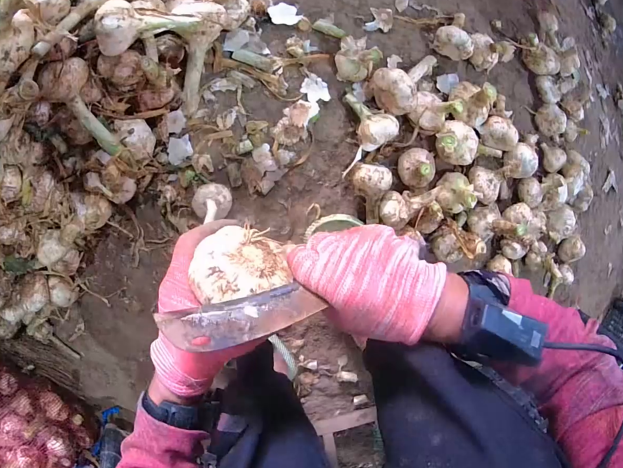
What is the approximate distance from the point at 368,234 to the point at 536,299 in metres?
0.158

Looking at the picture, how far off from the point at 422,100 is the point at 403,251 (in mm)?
265

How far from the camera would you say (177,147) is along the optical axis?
0.380 meters

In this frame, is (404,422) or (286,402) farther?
(286,402)

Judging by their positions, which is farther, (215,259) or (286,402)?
(286,402)

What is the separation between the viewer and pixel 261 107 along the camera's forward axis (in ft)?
1.296

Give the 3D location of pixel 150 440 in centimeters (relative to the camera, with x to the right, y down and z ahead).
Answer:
(-11.7, 15.4, 18.2)

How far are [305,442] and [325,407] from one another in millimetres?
328

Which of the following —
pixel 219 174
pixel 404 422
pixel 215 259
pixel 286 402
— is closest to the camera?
pixel 215 259

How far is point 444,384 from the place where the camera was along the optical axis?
187 millimetres

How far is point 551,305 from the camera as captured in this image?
214 millimetres

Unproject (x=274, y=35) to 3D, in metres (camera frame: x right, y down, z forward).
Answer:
(-0.040, -0.264, 0.366)

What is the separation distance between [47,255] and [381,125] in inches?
17.67

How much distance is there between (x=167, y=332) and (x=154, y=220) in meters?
0.304

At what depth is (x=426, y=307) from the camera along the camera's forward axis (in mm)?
206

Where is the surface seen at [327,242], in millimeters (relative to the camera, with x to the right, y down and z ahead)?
(11, 6, 216)

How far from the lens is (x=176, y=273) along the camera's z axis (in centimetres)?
20.5

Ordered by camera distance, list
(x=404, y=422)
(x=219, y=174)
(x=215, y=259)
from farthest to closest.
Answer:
1. (x=219, y=174)
2. (x=404, y=422)
3. (x=215, y=259)

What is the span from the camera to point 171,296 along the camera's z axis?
20.1 cm

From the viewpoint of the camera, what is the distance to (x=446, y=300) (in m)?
0.220

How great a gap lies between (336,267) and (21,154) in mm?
346

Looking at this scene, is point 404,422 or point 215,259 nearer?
point 215,259

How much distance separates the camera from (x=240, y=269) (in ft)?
0.632
